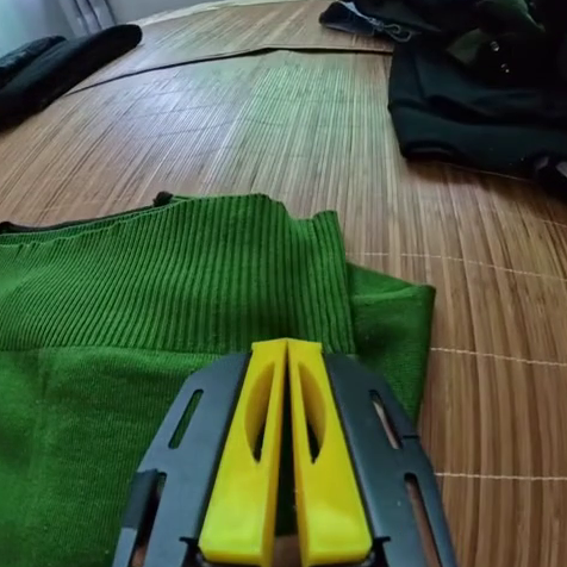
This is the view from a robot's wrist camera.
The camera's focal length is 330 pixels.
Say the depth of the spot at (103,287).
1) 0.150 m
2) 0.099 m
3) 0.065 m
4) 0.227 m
4) 0.227 m
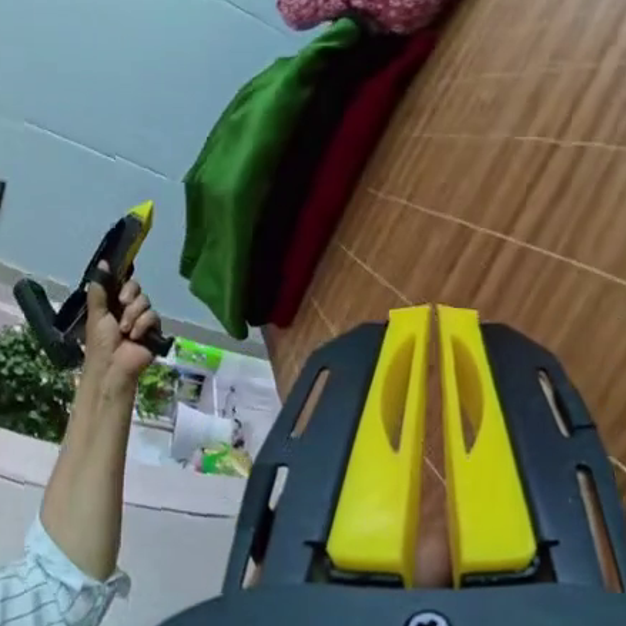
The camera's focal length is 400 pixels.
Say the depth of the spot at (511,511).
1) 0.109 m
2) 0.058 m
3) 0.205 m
2) 0.058 m
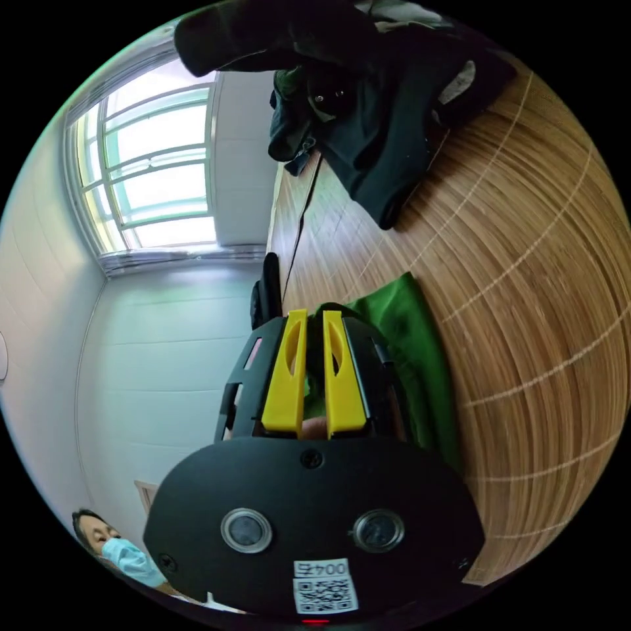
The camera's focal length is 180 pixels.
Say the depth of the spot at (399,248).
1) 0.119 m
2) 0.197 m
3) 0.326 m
2) 0.197 m
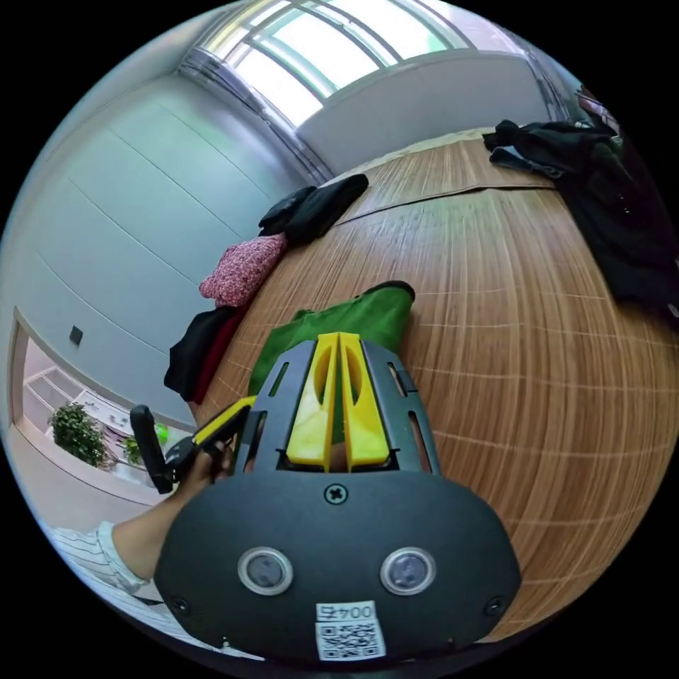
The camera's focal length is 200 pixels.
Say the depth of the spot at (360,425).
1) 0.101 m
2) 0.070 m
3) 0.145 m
2) 0.070 m
